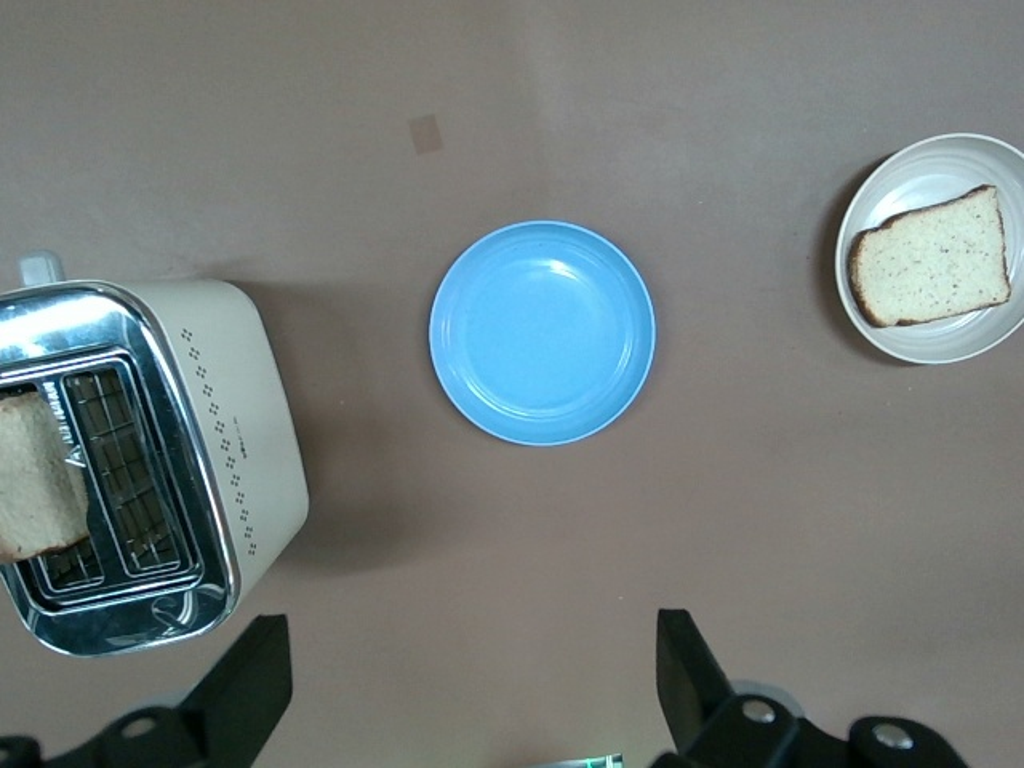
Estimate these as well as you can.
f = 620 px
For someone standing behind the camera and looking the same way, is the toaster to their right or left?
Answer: left
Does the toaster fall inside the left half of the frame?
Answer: yes
